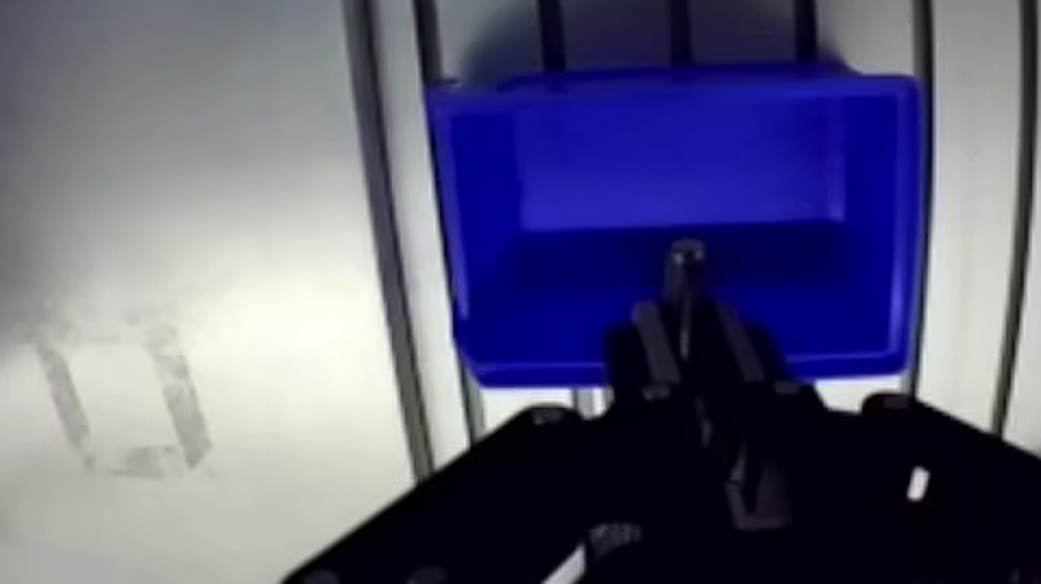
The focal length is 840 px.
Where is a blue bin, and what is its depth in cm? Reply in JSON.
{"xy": [604, 164], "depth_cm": 33.3}
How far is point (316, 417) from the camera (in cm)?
37.5
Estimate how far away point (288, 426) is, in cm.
37.9
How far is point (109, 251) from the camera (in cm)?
36.2
